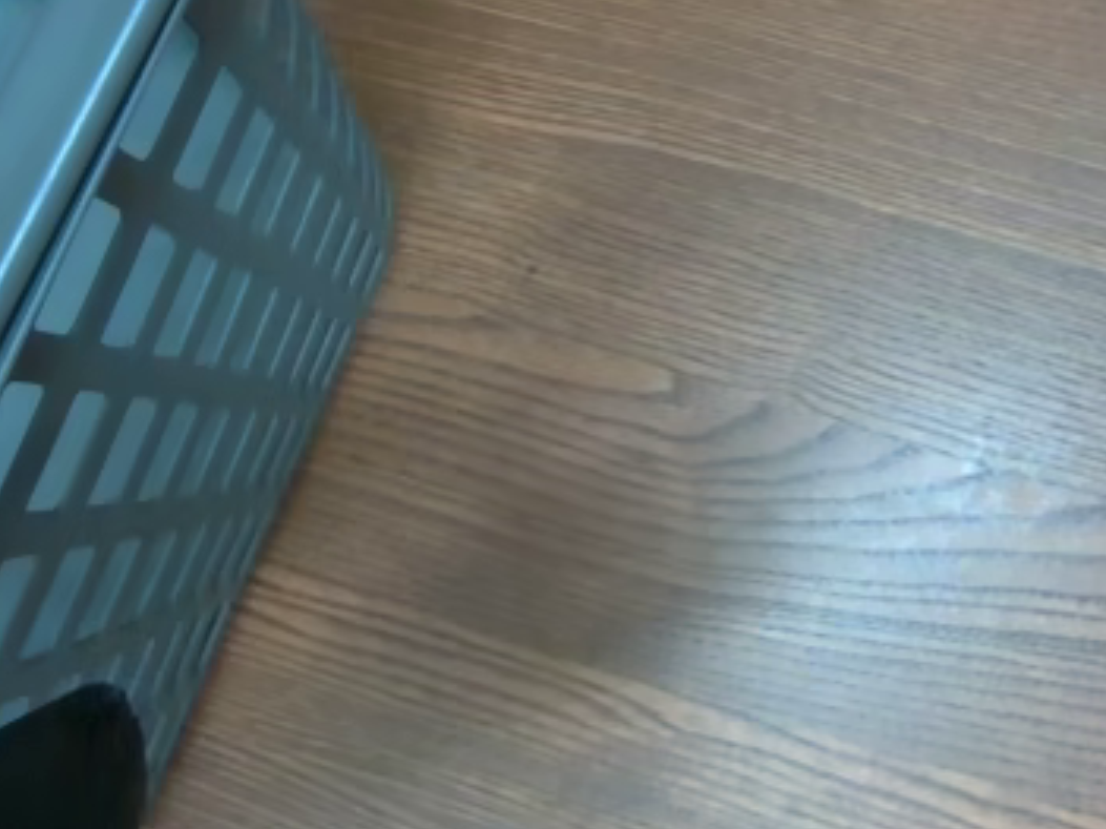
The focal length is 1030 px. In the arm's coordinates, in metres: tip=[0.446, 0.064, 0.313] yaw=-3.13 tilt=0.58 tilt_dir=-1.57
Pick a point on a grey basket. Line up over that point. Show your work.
Grey basket: at (23, 206)
Spot straight below the gripper: (657, 563)
Offset right in the picture: about -0.094 m
Offset up in the picture: about 0.065 m
Picture right, in the arm's axes = (cos(yaw), sin(yaw)) = (cos(-3.13), sin(-3.13)) = (-1.000, -0.012)
Picture up, in the arm's axes = (-sin(yaw), cos(yaw)) = (0.012, -1.000)
Move = offset right * picture right + offset up * picture up = -0.094 * (-1.000, -0.012) + 0.065 * (0.012, -1.000) = (0.095, -0.064) m
New position = tip + move = (0.446, 0.064) + (0.095, -0.064) = (0.541, 0.000) m
Distance to move = sqrt(0.095^2 + (-0.064)^2) = 0.115 m
Already lined up (within 0.02 m)? 0.115 >= 0.02, so no
